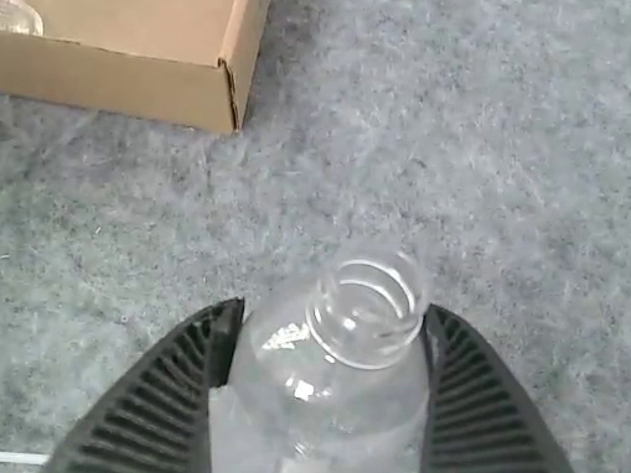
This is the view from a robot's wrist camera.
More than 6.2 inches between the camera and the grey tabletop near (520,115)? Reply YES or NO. YES
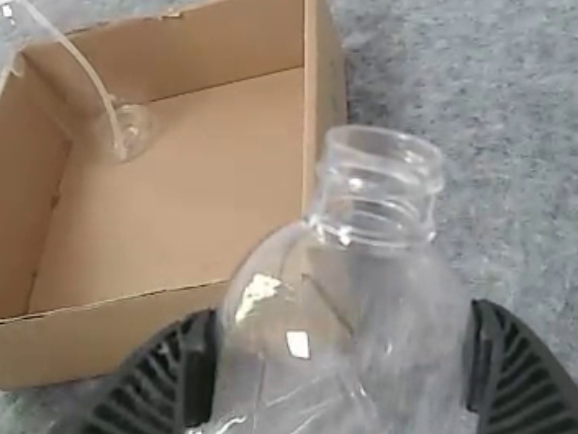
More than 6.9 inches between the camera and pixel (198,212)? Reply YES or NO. YES
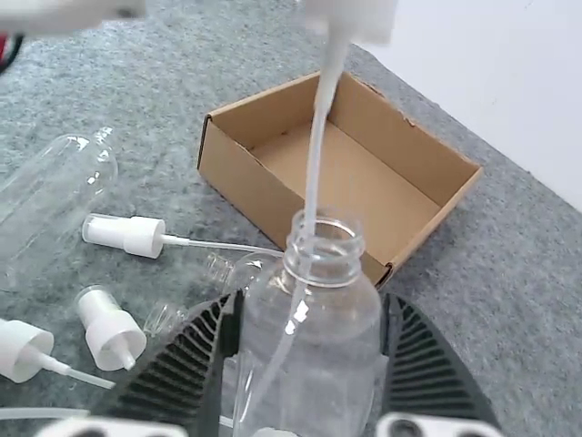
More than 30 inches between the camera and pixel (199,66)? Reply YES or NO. NO
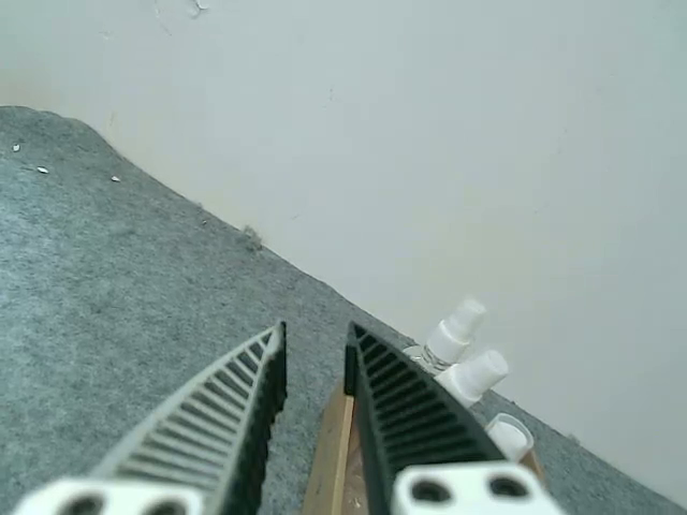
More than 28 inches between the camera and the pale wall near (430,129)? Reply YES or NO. NO
